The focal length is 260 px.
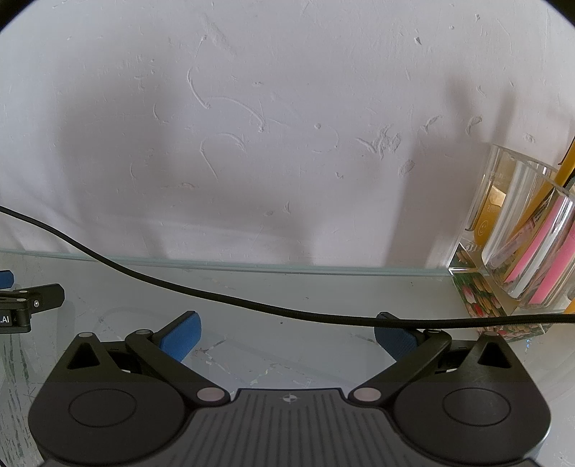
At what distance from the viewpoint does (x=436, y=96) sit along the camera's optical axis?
0.916 feet

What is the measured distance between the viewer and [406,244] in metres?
0.43

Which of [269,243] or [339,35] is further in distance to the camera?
[269,243]

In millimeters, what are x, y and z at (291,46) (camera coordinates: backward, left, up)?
(-252, -7, 241)

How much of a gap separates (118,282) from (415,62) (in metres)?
0.57

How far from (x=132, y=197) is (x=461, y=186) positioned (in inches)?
20.92

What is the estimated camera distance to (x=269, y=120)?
31.0cm

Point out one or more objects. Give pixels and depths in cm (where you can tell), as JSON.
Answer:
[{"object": "rough white wall", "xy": [287, 126], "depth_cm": 31.5}, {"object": "black cable", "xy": [252, 305]}, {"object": "clear cup", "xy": [521, 244]}]

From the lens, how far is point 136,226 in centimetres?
40.0

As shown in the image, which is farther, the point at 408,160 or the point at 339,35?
the point at 408,160

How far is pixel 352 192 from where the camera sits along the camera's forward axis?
37.0 cm

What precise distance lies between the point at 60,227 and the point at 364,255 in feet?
1.95

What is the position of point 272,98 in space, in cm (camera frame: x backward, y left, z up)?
(-29.2, 1.6, 18.5)

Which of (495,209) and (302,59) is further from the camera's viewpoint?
(495,209)

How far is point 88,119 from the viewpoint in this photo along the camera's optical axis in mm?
283

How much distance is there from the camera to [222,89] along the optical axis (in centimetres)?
28.2

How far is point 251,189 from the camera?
367mm

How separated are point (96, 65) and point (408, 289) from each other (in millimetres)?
615
